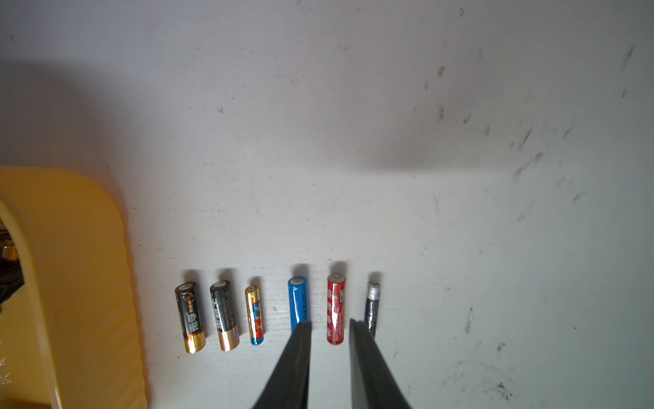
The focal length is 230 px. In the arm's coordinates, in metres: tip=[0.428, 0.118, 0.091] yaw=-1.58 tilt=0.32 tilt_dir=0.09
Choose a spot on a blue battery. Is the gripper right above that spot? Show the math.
Blue battery: pixel (298, 282)
Spot straight below the gripper: (330, 260)
Offset right in the image ≈ -0.023 m
Offset up in the image ≈ -0.012 m
Image right, in the arm's axes = (cos(yaw), sin(yaw)) = (cos(-1.58), sin(-1.58)) = (-0.009, -1.000)
Image up, in the arm's axes = (-sin(yaw), cos(yaw)) = (1.000, -0.009)
Move = offset right × image right + offset up × image up = -0.023 × (-0.009, -1.000) + (-0.012) × (1.000, -0.009) = (-0.012, 0.023) m
Target = tip + move = (0.428, 0.118) + (-0.012, 0.023) = (0.416, 0.141) m
Length of the move = √((-0.012)² + 0.023²) = 0.026 m
Lined up (within 0.02 m)? 0.026 ≥ 0.02, so no
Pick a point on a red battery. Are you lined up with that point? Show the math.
Red battery: pixel (337, 278)
Spot straight below the gripper: (330, 260)
Offset right in the image ≈ 0.005 m
Offset up in the image ≈ -0.010 m
Image right, in the arm's axes = (cos(yaw), sin(yaw)) = (cos(-1.58), sin(-1.58)) = (-0.009, -1.000)
Image up, in the arm's axes = (-sin(yaw), cos(yaw)) = (1.000, -0.009)
Move = offset right × image right + offset up × image up = 0.005 × (-0.009, -1.000) + (-0.010) × (1.000, -0.009) = (-0.010, -0.005) m
Target = tip + move = (0.428, 0.118) + (-0.010, -0.005) = (0.418, 0.113) m
Length of the move = √((-0.010)² + (-0.005)²) = 0.011 m
Lined up (within 0.02 m)? 0.011 < 0.02, so yes
